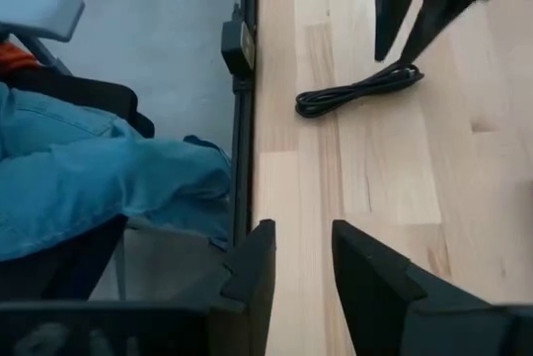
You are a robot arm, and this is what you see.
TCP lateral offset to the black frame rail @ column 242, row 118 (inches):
left: 2.1
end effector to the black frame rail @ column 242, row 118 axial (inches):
10.5
